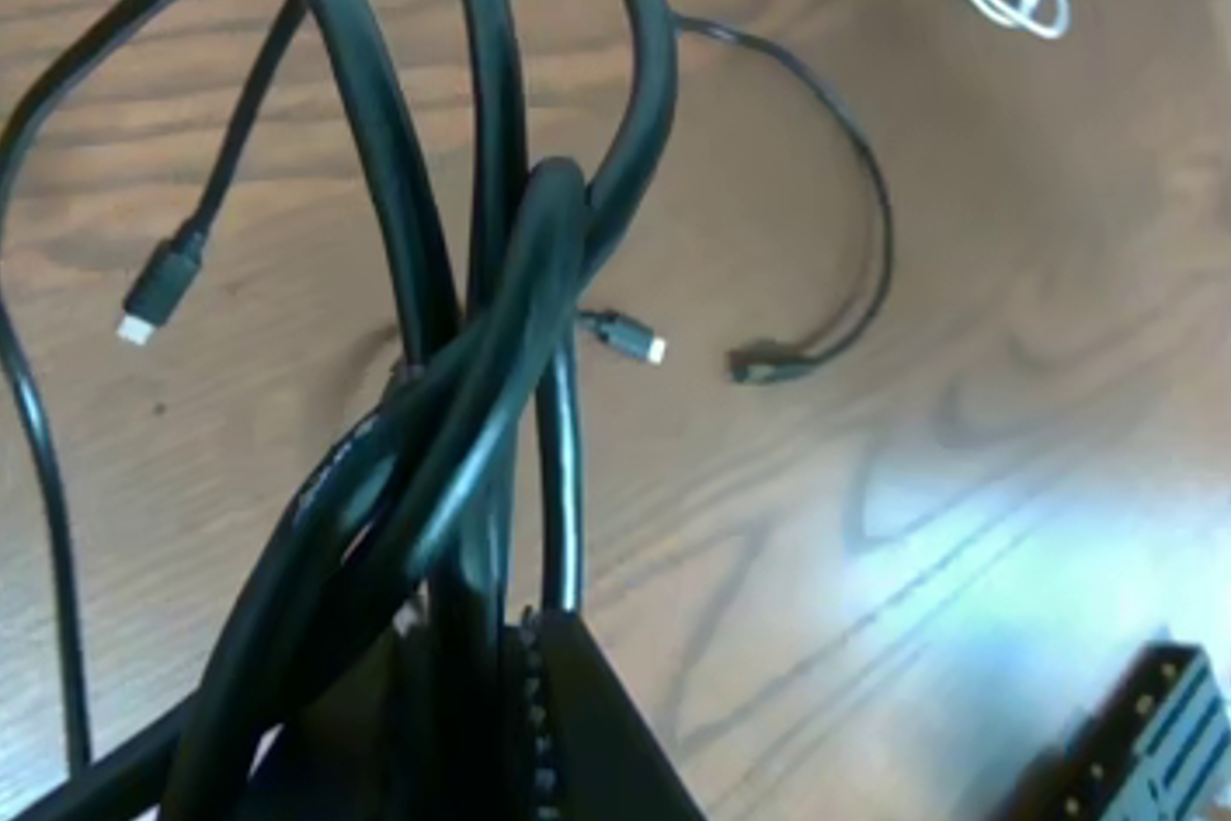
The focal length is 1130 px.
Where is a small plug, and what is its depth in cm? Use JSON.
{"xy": [175, 259], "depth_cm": 32.5}
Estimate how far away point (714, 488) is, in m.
0.443
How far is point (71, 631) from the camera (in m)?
0.296
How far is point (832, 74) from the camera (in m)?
0.533
